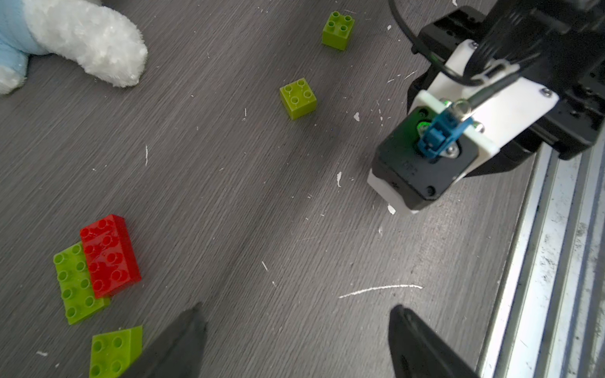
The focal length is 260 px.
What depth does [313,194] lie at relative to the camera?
10.80 inches

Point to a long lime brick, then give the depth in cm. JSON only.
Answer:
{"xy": [74, 287], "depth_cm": 23.1}

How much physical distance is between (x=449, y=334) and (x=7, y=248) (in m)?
0.428

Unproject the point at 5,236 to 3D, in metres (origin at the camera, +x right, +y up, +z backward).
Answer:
(-0.299, -0.044, -0.252)

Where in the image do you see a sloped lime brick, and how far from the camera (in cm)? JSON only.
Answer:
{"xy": [113, 353], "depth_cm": 21.1}

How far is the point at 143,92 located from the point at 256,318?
27.2 centimetres

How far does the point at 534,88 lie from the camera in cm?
13.5

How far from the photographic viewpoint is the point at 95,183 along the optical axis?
10.62 inches

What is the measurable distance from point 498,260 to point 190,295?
0.971 feet

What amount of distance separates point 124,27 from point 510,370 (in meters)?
0.470

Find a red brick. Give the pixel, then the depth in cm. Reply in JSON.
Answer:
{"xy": [109, 255], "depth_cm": 23.1}

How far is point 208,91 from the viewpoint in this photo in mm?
306

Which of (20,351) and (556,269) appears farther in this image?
(556,269)

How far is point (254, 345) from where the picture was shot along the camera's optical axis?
0.769 ft

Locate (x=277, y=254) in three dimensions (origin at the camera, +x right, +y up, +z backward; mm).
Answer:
(-25, -59, -256)

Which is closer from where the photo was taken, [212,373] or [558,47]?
[558,47]

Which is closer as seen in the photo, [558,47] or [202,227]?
[558,47]

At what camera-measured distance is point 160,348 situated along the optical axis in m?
0.077

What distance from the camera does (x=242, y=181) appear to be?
276mm

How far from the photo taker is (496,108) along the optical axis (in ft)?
0.441
